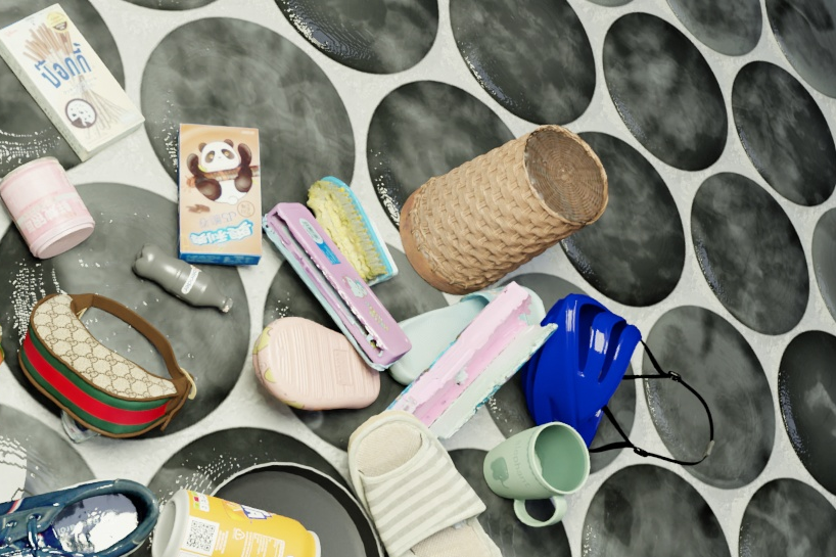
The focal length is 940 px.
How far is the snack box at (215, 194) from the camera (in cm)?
100.7
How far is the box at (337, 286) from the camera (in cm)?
102.4
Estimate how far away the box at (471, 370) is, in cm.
102.4
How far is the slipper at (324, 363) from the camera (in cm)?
99.6
